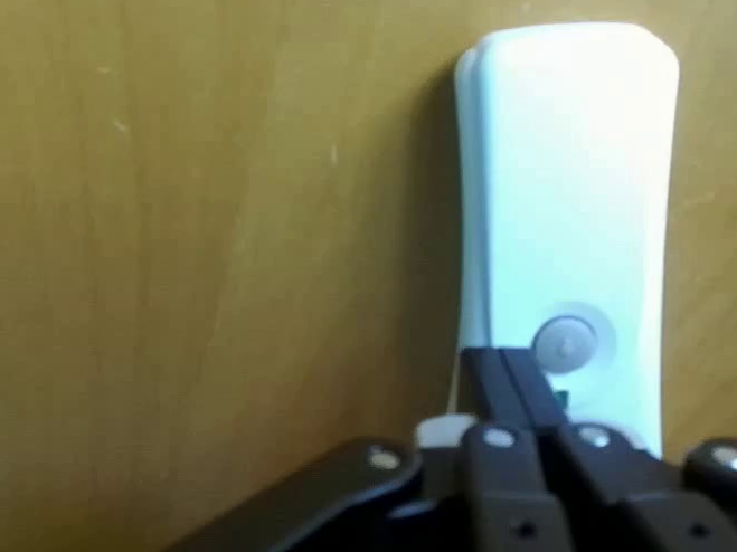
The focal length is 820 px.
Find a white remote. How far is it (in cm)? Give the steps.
Position in the image: (565, 83)
Edge pixels: (463, 232), (663, 241)
Size in the image = sqrt((663 - 463)**2 + (241 - 232)**2) = 200 px
True size ~ 4.5 cm
Depth = focal length * true size / size in the image = 820 * 4.5 / 200 = 18.4 cm
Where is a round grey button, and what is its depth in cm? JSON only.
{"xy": [565, 343], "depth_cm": 18.9}
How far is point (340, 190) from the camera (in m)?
0.21
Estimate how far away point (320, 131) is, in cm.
20.9
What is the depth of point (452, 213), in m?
0.21
